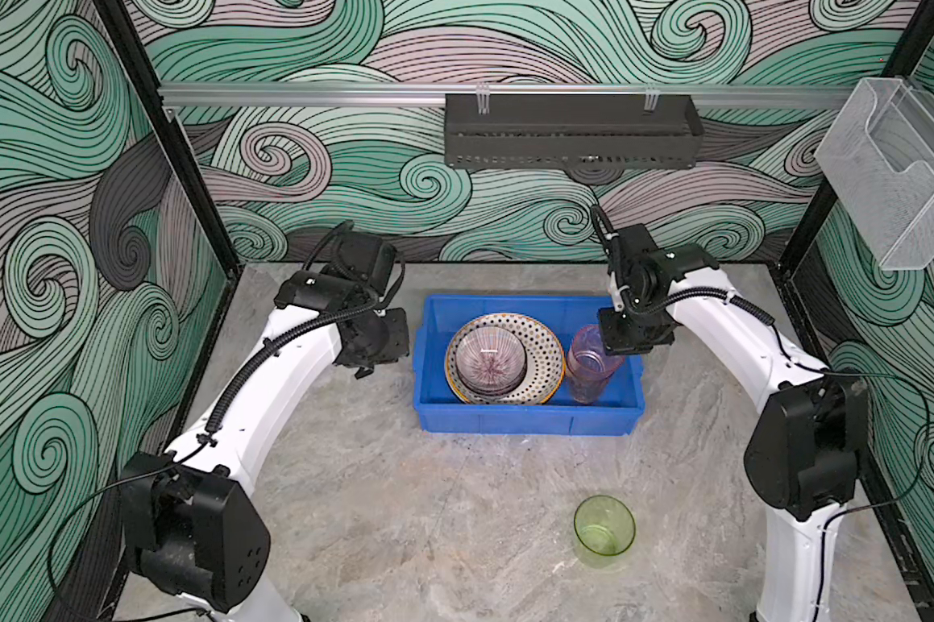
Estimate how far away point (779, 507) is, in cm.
55.6
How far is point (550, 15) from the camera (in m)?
0.887
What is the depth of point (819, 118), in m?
1.022
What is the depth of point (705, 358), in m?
1.087
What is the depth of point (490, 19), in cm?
88.6
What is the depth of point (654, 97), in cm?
95.1
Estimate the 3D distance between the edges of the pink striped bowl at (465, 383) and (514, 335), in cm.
11.3
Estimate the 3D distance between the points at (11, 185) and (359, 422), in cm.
57.4
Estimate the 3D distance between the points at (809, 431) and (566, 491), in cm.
46.5
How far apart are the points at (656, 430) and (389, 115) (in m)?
0.708
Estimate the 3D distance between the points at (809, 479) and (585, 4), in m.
0.713
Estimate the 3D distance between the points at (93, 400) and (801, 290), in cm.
132.1
